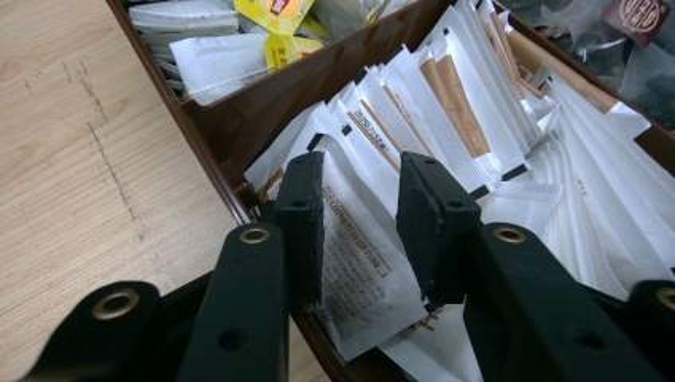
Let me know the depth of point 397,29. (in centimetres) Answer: 13.7 cm
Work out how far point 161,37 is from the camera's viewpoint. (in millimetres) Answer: 133 mm
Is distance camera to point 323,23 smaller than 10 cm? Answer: no
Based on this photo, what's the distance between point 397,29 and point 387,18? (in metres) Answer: 0.007 m
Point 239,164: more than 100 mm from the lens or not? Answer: yes
